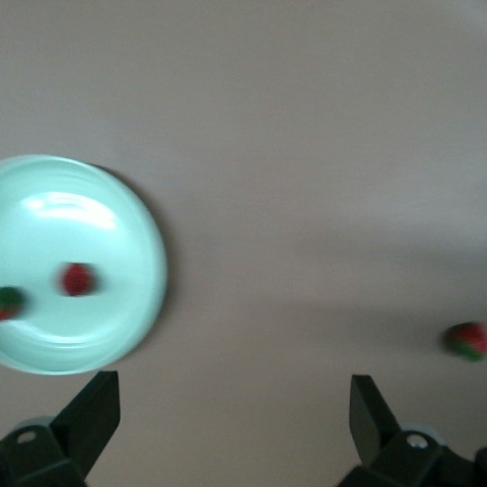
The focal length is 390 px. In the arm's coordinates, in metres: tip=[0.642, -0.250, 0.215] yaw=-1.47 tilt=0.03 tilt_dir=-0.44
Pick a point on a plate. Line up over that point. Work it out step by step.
Plate: at (45, 217)
Spot straight below the gripper: (246, 298)
Gap right in the picture ≈ -0.186 m
Gap up in the picture ≈ 0.079 m
Picture right, in the arm's axes = (cos(yaw), sin(yaw)) = (cos(-1.47), sin(-1.47)) = (0.101, -0.995)
Picture up, in the arm's axes = (-sin(yaw), cos(yaw)) = (0.995, 0.101)
Move = gap right × picture right + gap up × picture up = -0.186 × (0.101, -0.995) + 0.079 × (0.995, 0.101) = (0.060, 0.193) m
Target = tip + move = (0.642, -0.250) + (0.060, 0.193) = (0.702, -0.057) m
Length of the move = √(0.060² + 0.193²) = 0.202 m
Lined up to begin with (within 0.02 m)? 0.202 ≥ 0.02, so no
